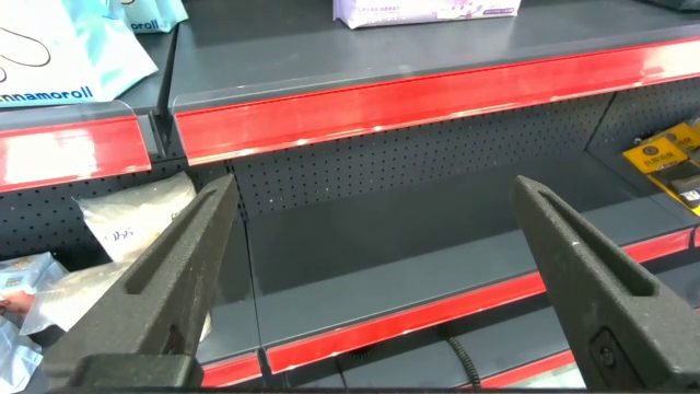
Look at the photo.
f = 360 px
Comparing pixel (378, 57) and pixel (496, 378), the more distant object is pixel (496, 378).
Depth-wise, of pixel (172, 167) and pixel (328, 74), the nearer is pixel (328, 74).
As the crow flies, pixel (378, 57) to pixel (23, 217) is 67.1 centimeters.
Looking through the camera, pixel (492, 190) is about 81.1 centimeters away.
